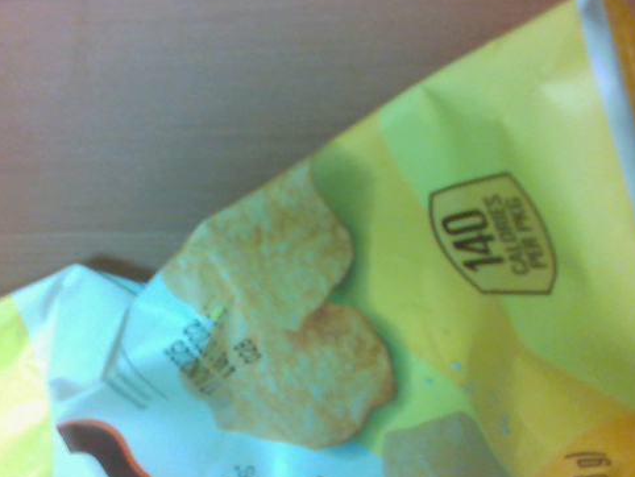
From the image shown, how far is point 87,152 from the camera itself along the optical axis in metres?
0.169

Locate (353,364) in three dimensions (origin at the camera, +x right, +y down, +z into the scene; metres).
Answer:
(0.007, 0.024, 0.149)

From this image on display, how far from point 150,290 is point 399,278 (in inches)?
1.98

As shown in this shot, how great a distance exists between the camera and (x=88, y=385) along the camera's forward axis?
158 millimetres

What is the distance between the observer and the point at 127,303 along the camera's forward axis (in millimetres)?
162

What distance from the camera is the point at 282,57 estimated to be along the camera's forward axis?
163 mm

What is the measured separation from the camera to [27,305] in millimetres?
165

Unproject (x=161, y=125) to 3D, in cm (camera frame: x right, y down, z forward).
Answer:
(-3.3, -2.4, 16.7)

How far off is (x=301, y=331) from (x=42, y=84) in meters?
0.076

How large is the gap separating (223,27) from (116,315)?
0.205 ft

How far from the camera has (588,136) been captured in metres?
0.106

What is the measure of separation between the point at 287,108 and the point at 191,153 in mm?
22

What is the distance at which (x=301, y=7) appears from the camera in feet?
0.526

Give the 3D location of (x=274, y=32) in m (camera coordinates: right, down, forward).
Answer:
(-0.009, -0.041, 0.162)

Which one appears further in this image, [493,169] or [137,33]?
[137,33]

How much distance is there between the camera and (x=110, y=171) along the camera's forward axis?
0.557ft

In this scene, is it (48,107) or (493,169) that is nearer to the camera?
(493,169)

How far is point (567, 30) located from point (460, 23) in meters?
0.057

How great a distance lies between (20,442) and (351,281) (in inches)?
3.05

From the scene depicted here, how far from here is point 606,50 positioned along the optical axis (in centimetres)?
10.3
